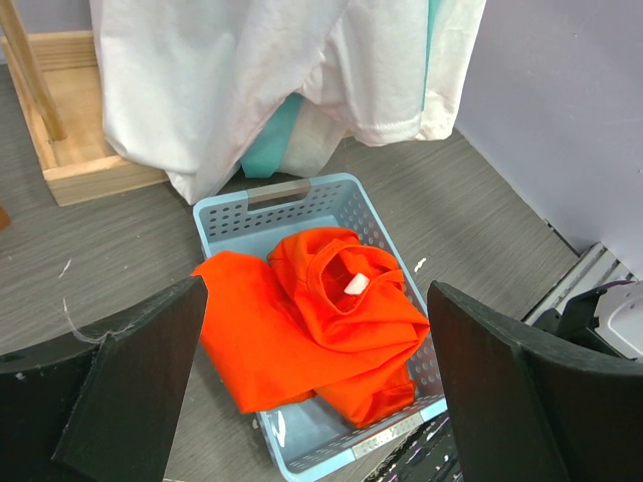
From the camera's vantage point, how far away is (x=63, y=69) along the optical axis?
1.797 ft

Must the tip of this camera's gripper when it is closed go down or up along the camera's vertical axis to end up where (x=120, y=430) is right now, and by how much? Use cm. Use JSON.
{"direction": "down", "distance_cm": 2.5}

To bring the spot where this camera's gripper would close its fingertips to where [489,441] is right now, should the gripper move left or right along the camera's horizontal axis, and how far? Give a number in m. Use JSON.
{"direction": "right", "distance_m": 0.044}

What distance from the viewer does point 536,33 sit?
2.071 ft

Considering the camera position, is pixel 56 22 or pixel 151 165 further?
pixel 56 22

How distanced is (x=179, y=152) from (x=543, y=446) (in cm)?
46.9

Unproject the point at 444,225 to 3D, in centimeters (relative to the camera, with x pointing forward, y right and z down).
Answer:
(62.3, 19.4, -2.7)

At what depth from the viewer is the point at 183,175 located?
478 millimetres

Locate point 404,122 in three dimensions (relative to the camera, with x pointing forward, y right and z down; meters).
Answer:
(0.313, 0.066, -0.096)

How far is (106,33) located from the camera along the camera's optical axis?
1.400ft

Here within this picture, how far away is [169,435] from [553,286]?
2.169 ft

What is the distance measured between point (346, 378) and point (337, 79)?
10.54 inches

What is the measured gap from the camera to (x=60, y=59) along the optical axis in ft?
1.757

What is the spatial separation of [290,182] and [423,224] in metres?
0.243

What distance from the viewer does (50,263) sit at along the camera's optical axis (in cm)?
43.3

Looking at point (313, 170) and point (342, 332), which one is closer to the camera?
point (342, 332)

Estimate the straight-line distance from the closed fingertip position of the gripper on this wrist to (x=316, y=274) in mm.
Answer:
200

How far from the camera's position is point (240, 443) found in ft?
1.316

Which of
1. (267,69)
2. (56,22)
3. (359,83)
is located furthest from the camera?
(56,22)

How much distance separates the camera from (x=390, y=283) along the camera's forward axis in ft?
1.389

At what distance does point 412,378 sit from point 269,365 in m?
0.207

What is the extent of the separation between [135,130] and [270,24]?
0.759ft

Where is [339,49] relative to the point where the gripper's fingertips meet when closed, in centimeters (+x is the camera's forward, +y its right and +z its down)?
(14.9, 1.5, -16.4)

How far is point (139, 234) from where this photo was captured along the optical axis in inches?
18.78

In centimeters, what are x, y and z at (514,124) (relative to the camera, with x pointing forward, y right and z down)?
(72.1, 35.6, -21.9)

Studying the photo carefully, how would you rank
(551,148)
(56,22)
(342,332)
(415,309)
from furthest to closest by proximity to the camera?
1. (551,148)
2. (56,22)
3. (415,309)
4. (342,332)
